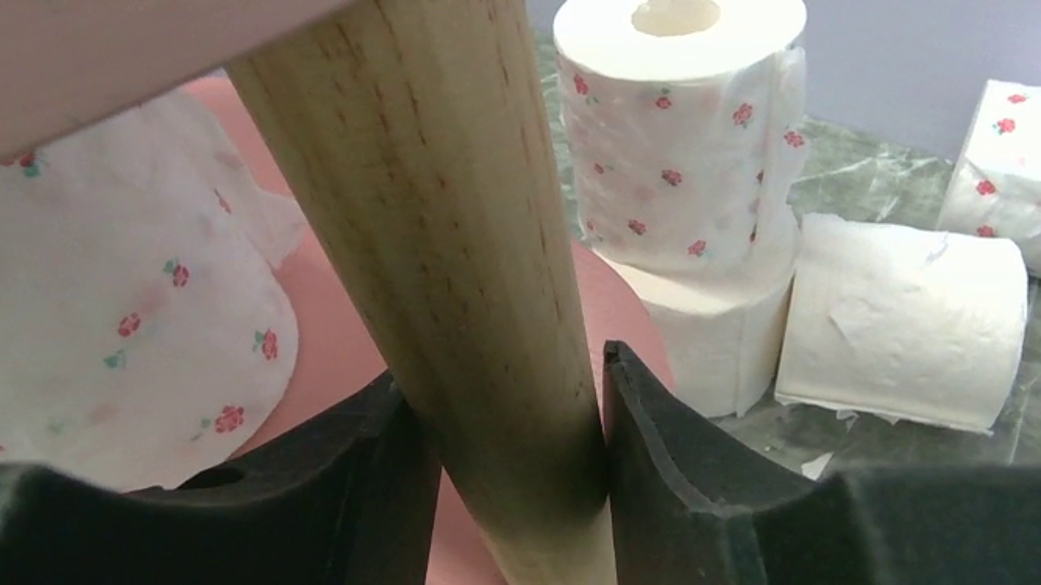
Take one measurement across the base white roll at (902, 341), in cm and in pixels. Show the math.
Physical size ~ 9.5 cm
Edge pixels: (891, 417), (920, 230)
Size in the image = sqrt((920 - 891)**2 + (417 - 230)**2) = 189 px
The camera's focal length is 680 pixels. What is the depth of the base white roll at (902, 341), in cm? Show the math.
Distance = focal length * physical size / size in the image = 680 * 9.5 / 189 = 34.2 cm
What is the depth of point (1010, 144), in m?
0.382
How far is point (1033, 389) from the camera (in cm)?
38.2
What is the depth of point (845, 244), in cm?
34.4
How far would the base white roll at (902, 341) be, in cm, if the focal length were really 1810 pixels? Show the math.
Distance = focal length * physical size / size in the image = 1810 * 9.5 / 189 = 91.0 cm
